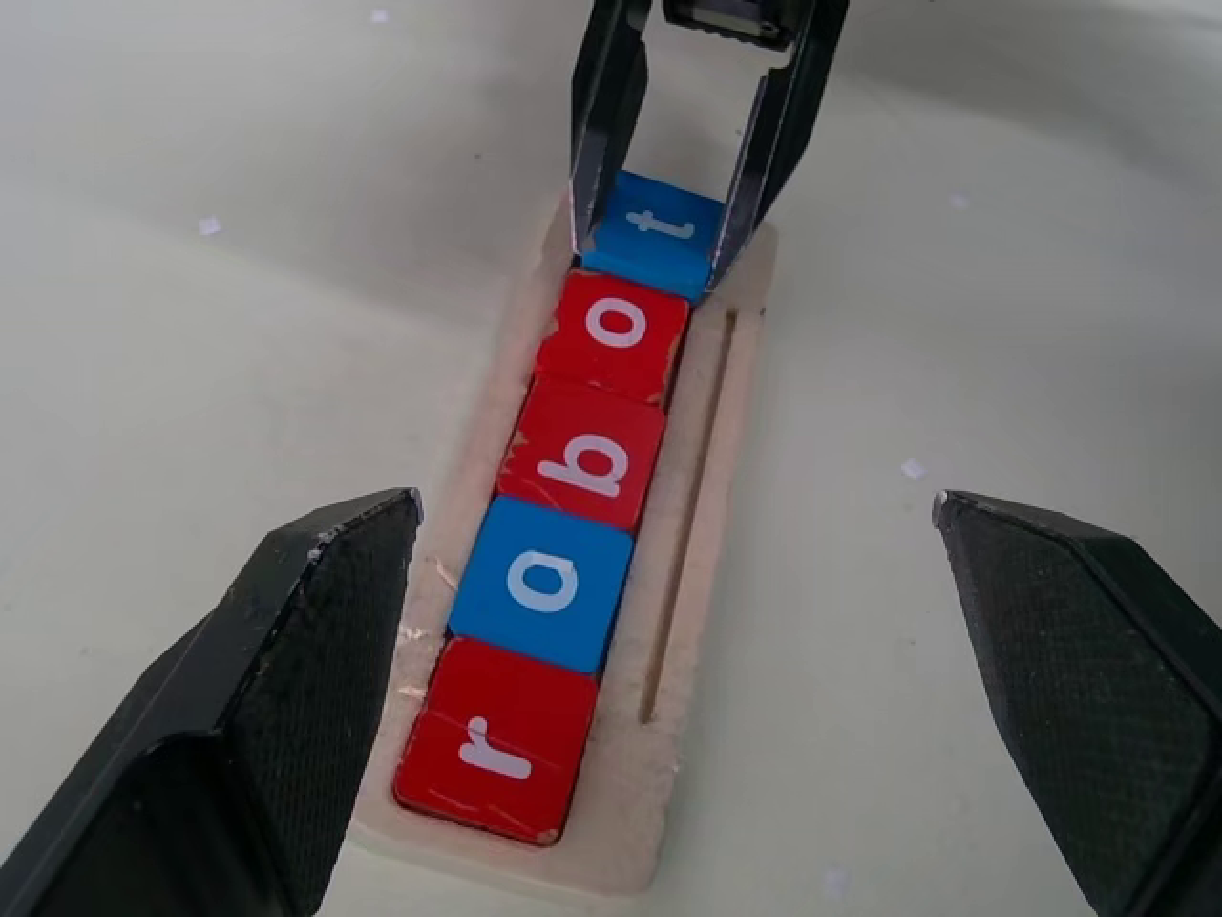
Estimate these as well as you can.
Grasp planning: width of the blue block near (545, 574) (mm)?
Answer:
31 millimetres
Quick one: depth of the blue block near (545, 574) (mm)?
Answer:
151 millimetres
